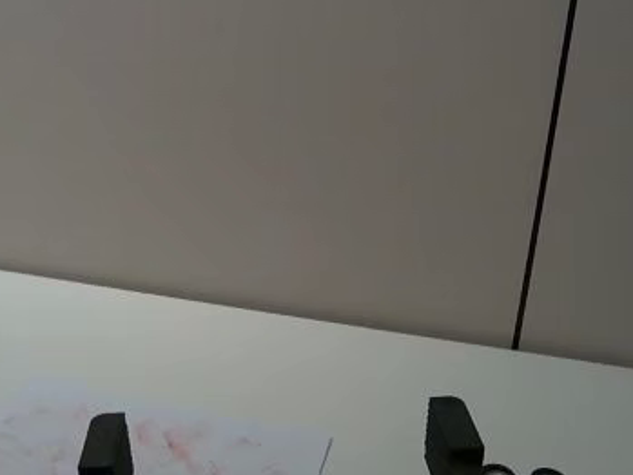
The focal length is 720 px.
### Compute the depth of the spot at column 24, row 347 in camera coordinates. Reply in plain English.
503 mm.

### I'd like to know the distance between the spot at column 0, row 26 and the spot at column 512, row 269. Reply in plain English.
Best guess: 427 mm.

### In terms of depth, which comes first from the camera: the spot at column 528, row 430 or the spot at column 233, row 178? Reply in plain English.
That's the spot at column 528, row 430.

